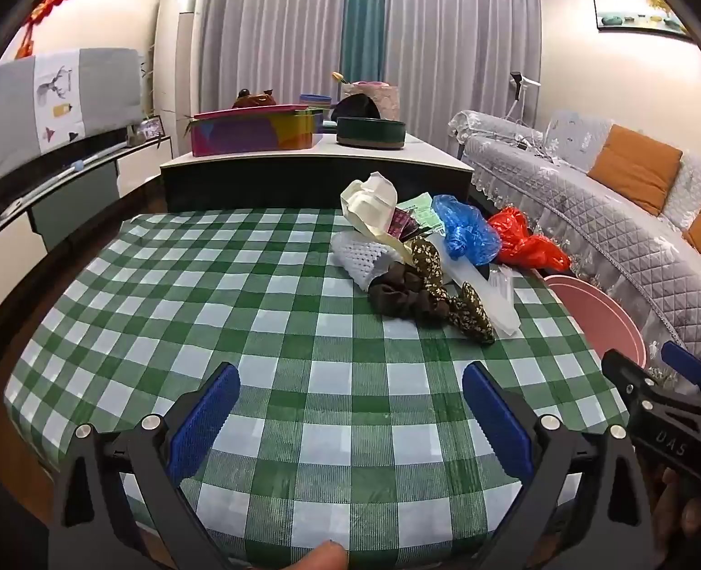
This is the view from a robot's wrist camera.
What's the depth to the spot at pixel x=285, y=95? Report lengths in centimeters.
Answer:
roughly 171.5 centimeters
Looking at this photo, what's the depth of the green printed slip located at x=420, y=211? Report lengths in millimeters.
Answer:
roughly 426 millimeters
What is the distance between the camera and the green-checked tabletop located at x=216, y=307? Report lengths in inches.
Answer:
roughly 10.3 inches
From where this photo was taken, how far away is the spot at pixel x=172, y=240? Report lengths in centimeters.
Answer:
roughly 37.0 centimeters
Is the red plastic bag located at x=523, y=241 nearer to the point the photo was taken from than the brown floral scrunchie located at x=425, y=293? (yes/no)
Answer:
no
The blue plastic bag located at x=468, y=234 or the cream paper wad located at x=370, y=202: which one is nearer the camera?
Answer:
the blue plastic bag
